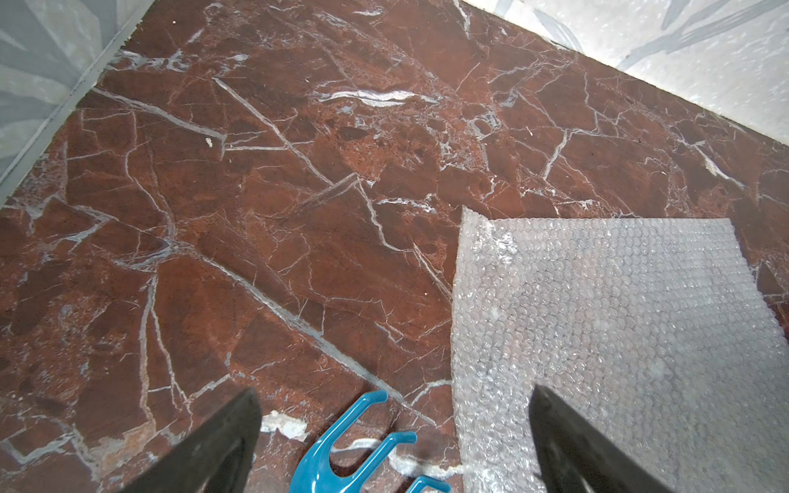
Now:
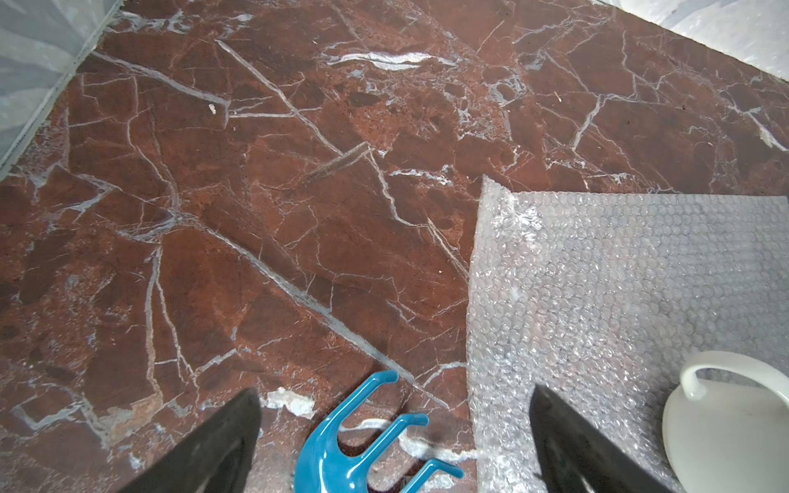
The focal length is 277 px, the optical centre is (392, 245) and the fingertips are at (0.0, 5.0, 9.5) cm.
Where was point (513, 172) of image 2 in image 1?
[491, 200]
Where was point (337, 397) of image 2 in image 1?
[328, 418]
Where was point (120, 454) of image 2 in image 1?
[110, 486]
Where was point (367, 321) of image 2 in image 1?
[357, 343]
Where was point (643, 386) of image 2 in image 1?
[613, 396]
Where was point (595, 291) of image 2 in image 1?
[568, 308]
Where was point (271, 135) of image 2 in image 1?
[265, 167]
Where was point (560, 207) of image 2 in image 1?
[533, 232]
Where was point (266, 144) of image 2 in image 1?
[261, 176]
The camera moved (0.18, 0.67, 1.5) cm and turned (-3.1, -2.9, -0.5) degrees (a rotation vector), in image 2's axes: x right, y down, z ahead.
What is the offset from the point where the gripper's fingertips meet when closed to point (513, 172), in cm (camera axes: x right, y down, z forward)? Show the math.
Match in image 1: (491, 200)
Lens distortion: small, but non-square pixels can throw off triangulation
Estimated depth ≈ 25.5 cm
Right of the camera ≈ 11.2 cm
Down from the camera ≈ -6.3 cm
From the fingertips = (right, down, depth) - fingertips = (11.2, -6.3, 25.5) - (0.0, 5.0, 9.5) = (11.2, -11.3, 16.0) cm
Between the fingers? no
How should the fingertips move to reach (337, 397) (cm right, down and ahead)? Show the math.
Match in image 1: (328, 418)
Lens distortion: small
Without the rotation = (328, 418) rotated by (3.1, 2.9, 0.5) degrees = (343, 396)
Shift in x = 343 - 337 = 6 px, too small to triangulate
Estimated depth ≈ 18.7 cm
Right of the camera ≈ -3.8 cm
Down from the camera ≈ 9.6 cm
From the fingertips = (right, down, depth) - fingertips = (-3.8, 9.6, 18.7) - (0.0, 5.0, 9.5) = (-3.8, 4.6, 9.2) cm
Between the fingers? no
